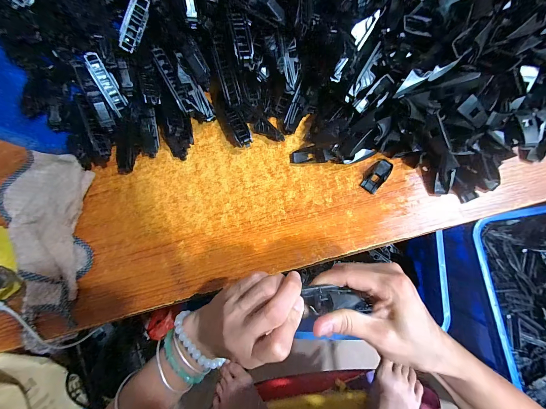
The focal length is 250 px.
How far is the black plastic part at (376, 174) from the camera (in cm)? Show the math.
Edge pixels: (387, 160), (365, 190)
Actual span ≈ 4.4 cm
Apparent span = √((387 - 365)² + (190 - 160)²) = 37 px
Distance from the camera = focal length · actual span / apparent span = 250 · 4.4 / 37 = 29.7 cm
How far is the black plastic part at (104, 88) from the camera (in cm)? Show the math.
Edge pixels: (83, 54), (121, 115)
Actual span ≈ 8.2 cm
Apparent span = √((121 - 83)² + (115 - 54)²) = 72 px
Distance from the camera = focal length · actual span / apparent span = 250 · 8.2 / 72 = 28.5 cm
